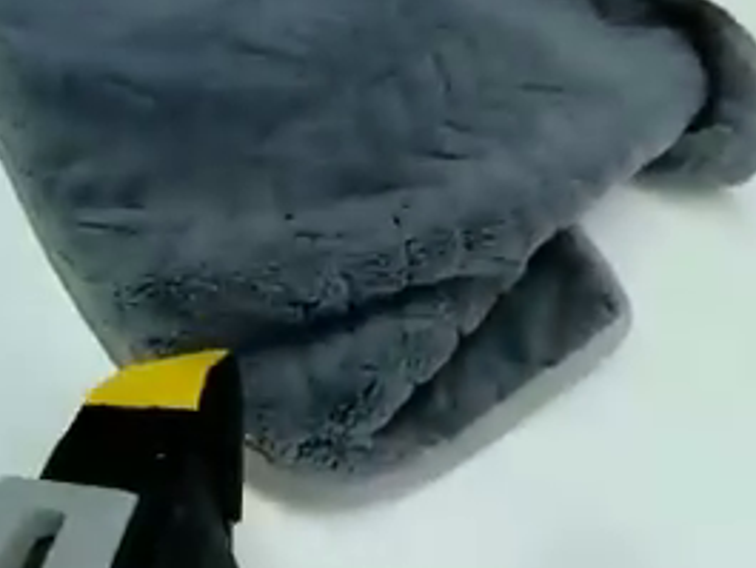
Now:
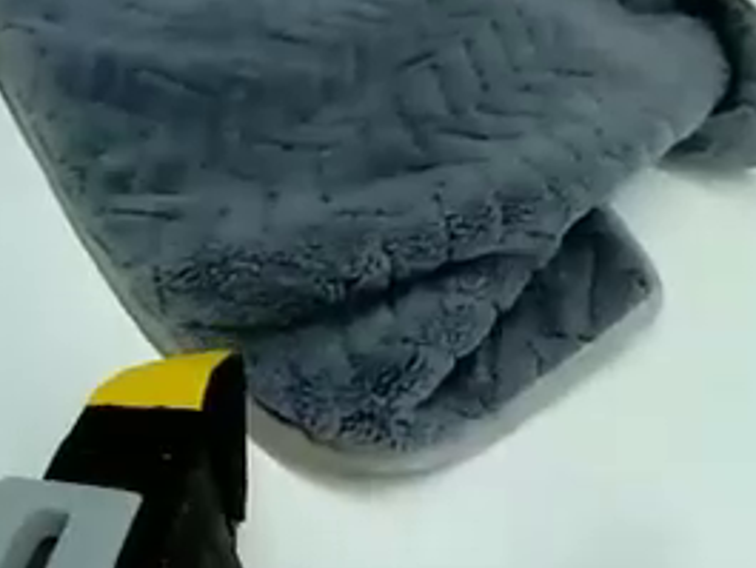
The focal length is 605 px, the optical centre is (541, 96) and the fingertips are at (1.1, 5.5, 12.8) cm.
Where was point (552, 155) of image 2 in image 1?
[517, 176]
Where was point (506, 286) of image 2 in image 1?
[469, 310]
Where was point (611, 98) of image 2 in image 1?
[583, 115]
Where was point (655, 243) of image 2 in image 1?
[625, 264]
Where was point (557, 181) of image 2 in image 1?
[521, 204]
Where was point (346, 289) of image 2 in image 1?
[305, 313]
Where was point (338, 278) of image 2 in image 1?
[296, 301]
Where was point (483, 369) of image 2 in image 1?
[442, 396]
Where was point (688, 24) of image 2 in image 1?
[667, 37]
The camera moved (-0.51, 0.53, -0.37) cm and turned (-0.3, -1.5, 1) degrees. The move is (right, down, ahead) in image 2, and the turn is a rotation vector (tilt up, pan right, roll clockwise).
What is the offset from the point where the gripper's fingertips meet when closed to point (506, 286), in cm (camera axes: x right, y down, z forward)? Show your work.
In image 1: (469, 310)
Lens distortion: too large to triangulate
Depth ≈ 16.1 cm
Right of the camera ≈ -1.0 cm
Down from the camera ≈ 5.3 cm
From the fingertips = (right, down, depth) − fingertips = (-1.0, 5.3, 16.1) − (1.1, 5.5, 12.8) = (-2.1, -0.2, 3.3) cm
Between the fingers? no
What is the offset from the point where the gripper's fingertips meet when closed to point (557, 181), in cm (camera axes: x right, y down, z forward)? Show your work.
In image 1: (521, 204)
Lens distortion: small
Corrected for the turn = (521, 204) rotated by (0.3, 1.5, -1) degrees = (539, 201)
Shift in y = 201 − 181 = 20 px
Pixels from centre = 201 − 96 = 105 px
Depth = (focal length × move down − pixels from centre × move ahead) / shift = (605 × 0.53 − 105 × (-0.37)) / 20 = (320.65 − (-38.85)) / 20 = 359.5 / 20 = 18.0 cm
Right of the camera = (x − centre x) × depth / focal length = (557 − 541) × 18.0 / 605 = 0.5 cm
Down from the camera = (y − centre y) × depth / focal length = (181 − 96) × 18.0 / 605 = 2.5 cm
From the fingertips = (right, down, depth) − fingertips = (0.5, 2.5, 18.0) − (1.1, 5.5, 12.8) = (-0.6, -3.0, 5.2) cm
Between the fingers? no
